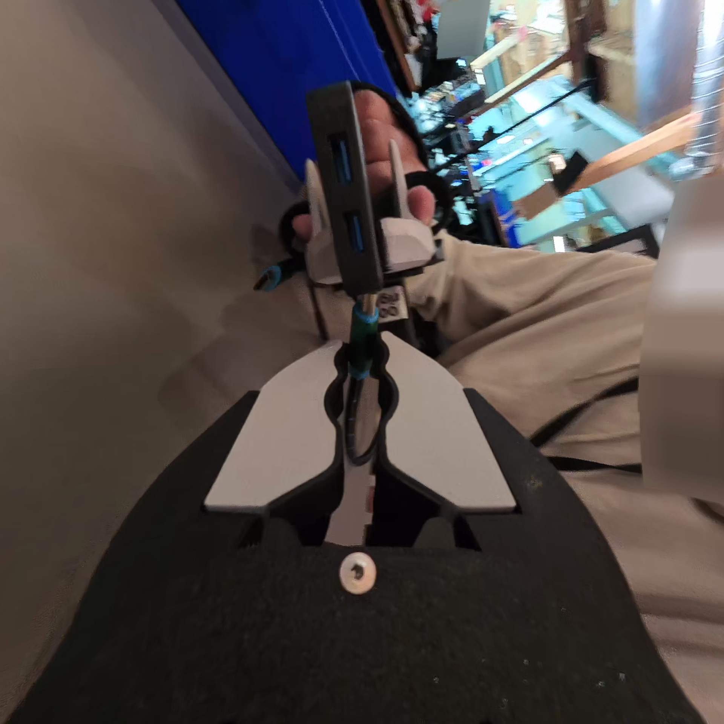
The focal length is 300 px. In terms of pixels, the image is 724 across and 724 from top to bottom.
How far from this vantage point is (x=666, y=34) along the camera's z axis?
267.7 centimetres

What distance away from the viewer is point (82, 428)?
0.126m

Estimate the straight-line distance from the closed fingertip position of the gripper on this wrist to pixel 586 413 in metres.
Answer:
0.328

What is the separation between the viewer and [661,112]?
313.3 centimetres

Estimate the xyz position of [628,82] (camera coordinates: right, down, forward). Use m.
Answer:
(3.346, -3.522, 3.821)

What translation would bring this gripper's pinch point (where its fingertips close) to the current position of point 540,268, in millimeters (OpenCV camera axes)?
(263, -127, 302)

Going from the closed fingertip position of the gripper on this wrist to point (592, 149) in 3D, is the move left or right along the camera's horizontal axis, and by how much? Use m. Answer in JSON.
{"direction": "right", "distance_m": 3.217}

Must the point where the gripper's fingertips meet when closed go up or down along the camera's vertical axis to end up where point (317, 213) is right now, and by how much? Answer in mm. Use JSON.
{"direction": "up", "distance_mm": 62}

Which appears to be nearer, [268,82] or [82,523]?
[82,523]

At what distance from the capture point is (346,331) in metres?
0.332

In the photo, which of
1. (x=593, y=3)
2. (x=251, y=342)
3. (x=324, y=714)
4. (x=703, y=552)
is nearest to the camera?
(x=324, y=714)

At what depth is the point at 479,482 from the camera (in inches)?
2.65

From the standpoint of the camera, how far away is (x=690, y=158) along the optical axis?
119.45 inches

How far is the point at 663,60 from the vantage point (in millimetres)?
2803

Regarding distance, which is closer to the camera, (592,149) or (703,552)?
(703,552)

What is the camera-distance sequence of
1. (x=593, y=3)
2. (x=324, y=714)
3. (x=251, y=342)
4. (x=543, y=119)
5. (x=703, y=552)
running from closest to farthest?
(x=324, y=714), (x=251, y=342), (x=703, y=552), (x=593, y=3), (x=543, y=119)

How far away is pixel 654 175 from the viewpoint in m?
3.841

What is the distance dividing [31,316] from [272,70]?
0.931ft

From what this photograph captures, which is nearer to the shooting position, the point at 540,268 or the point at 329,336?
the point at 329,336

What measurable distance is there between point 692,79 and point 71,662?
5.089 m

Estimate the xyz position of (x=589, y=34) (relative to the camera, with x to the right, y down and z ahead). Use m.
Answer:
(3.122, -4.485, 4.160)

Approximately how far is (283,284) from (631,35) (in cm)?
608.0

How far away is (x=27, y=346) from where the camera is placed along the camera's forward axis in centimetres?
11.9

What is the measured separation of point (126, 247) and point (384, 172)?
0.148 meters

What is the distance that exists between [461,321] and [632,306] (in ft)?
0.690

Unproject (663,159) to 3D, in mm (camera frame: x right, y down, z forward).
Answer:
(3500, -2350, 3522)

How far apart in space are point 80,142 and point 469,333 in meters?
0.482
